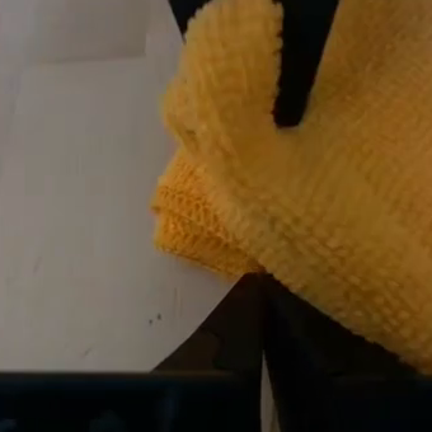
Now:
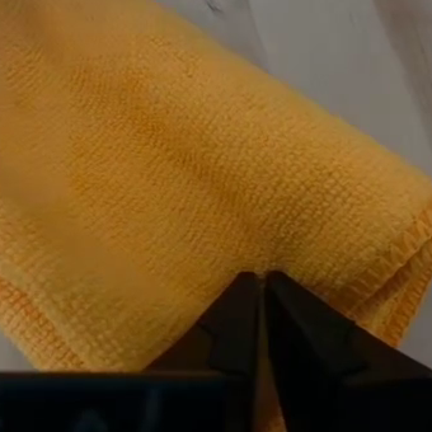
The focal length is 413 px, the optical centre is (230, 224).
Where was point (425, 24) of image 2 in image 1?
out of view
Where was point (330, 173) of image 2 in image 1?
out of view
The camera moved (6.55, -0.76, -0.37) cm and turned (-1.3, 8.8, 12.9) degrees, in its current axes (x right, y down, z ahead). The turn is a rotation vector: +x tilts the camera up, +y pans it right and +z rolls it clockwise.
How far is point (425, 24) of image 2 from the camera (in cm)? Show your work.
Match in image 1: out of view, so can't triangulate
Depth by eye ≈ 12.3 cm
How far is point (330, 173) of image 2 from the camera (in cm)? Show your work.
Match in image 1: out of view, so can't triangulate
Depth by eye ≈ 9.8 cm
